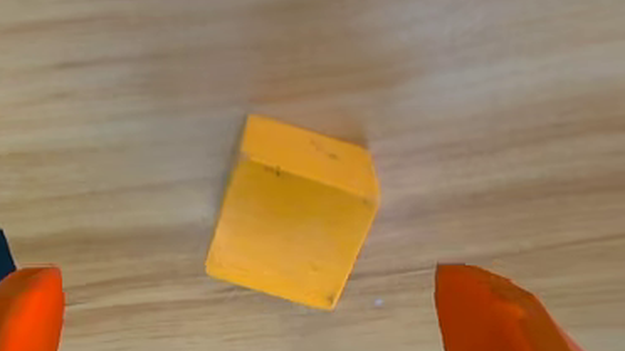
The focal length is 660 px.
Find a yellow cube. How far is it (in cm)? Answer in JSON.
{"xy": [303, 195], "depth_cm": 17.7}
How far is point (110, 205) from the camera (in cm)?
22.8
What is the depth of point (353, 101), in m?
0.204
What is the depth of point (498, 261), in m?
0.224
